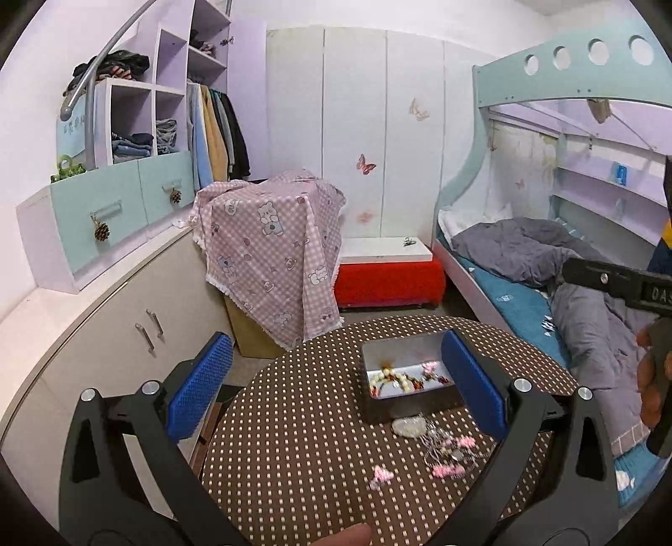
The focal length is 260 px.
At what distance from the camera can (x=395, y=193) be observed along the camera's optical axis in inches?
64.10

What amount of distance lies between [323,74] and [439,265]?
1.373 metres

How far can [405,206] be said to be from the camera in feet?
5.456

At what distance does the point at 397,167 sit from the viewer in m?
1.555

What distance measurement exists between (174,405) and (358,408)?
29.7 cm

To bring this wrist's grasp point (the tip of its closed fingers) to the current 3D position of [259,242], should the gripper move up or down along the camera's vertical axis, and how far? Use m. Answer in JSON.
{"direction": "up", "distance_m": 0.101}

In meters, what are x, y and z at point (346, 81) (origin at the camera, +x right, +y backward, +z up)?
(0.057, -1.320, 1.088)

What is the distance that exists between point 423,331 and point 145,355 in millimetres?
730

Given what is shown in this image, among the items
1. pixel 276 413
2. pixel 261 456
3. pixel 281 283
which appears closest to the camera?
pixel 261 456

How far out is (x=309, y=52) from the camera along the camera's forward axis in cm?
122.4

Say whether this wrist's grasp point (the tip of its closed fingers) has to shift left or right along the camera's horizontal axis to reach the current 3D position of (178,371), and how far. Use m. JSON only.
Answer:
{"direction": "left", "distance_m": 0.057}

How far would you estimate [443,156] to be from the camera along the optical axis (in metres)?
1.514

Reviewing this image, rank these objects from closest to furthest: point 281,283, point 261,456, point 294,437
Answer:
point 261,456, point 294,437, point 281,283

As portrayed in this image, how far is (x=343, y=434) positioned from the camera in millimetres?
263

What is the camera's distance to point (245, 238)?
0.972 metres

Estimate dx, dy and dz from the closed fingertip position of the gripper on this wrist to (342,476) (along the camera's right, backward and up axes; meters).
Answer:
(0.006, -0.080, -0.205)

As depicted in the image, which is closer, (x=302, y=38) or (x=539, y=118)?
(x=302, y=38)

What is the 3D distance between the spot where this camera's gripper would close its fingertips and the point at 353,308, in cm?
153.1

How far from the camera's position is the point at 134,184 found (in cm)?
62.2

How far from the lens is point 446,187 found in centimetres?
159.2

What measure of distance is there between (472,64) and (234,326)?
219.4 cm

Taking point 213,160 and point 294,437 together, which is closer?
point 294,437

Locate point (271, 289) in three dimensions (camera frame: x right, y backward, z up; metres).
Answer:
(-0.270, -1.037, -0.124)

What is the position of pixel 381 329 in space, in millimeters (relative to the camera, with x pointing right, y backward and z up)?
(79, -447, -125)

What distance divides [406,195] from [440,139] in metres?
0.452

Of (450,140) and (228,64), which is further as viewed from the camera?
(450,140)

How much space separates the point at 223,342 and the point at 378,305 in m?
1.518
